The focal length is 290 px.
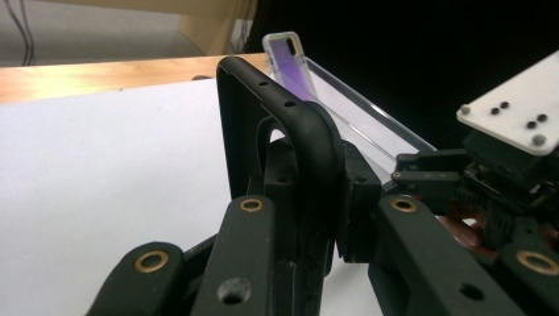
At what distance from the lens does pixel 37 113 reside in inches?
11.49

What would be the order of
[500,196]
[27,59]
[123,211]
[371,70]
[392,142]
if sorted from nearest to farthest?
[500,196]
[123,211]
[392,142]
[371,70]
[27,59]

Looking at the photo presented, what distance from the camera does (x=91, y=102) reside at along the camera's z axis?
0.332 meters

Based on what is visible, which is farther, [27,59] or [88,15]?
[88,15]

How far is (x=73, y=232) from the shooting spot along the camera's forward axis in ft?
0.728

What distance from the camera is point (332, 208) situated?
8.9 centimetres

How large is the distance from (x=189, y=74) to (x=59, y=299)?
1.263 ft

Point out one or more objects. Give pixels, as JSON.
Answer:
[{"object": "case", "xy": [290, 138]}]

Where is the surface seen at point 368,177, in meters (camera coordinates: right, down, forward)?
(0.026, 0.006, 0.084)

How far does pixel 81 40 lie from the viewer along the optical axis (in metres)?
1.706

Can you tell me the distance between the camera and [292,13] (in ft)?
4.113

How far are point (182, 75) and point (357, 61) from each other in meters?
0.796

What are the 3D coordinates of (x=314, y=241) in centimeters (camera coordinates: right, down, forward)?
(1.1, 2.7, 9.2)

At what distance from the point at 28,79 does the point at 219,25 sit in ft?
5.602

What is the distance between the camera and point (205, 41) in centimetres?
203.2

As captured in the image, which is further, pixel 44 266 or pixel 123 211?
pixel 123 211

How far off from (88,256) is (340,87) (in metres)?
0.385

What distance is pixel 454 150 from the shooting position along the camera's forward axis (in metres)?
0.229
